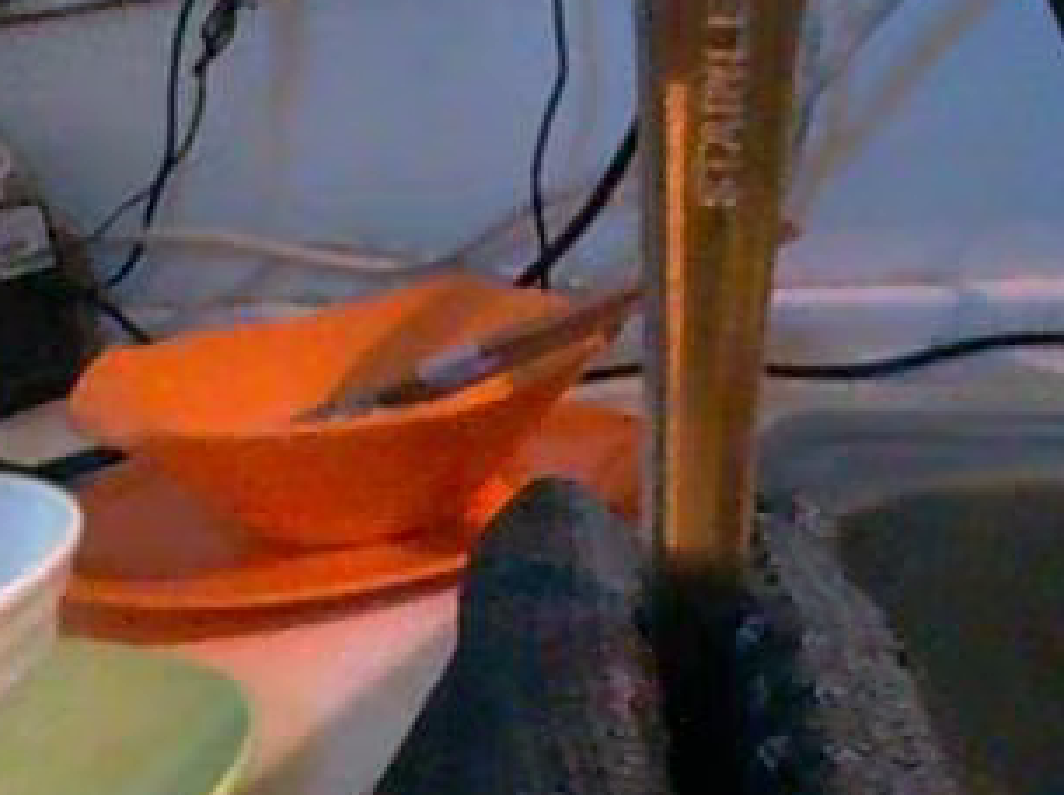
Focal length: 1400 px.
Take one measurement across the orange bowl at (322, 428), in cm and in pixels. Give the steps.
Physical size ≈ 13.6 cm
Opposite edges: (157, 465), (580, 372)
Apparent size = sqrt((580 - 157)^2 + (465 - 372)^2) = 433 px
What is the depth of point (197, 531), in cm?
48.8
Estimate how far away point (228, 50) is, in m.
0.697
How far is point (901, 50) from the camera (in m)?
0.540
